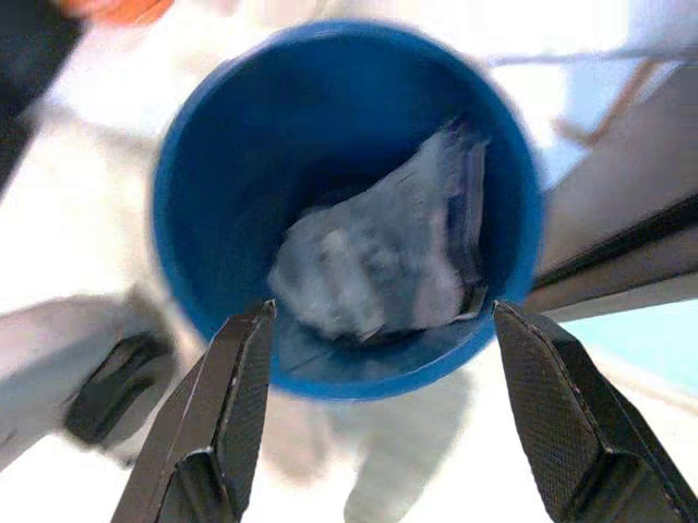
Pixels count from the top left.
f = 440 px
farther object (the spot at pixel (157, 475) | the spot at pixel (465, 393)) = spot at pixel (465, 393)
the spot at pixel (343, 418) rearward offset from the spot at pixel (418, 166) (centimeters) = 14
viewer distance to the spot at pixel (187, 425) (centimeters) = 7
estimated depth of the spot at pixel (103, 280) (centimeters) = 65
the spot at pixel (586, 437) camera depth (centimeters) = 7
est. distance the spot at pixel (187, 425) to the spot at pixel (157, 475) (centimeters) = 1
